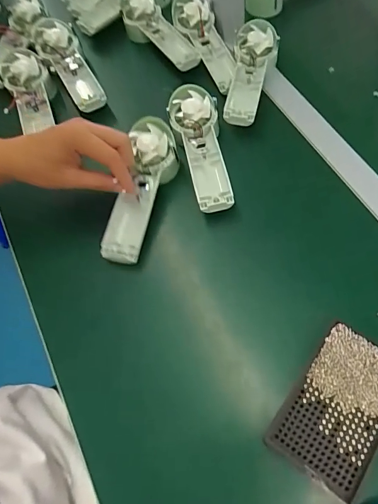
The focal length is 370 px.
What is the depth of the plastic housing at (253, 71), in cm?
53.1
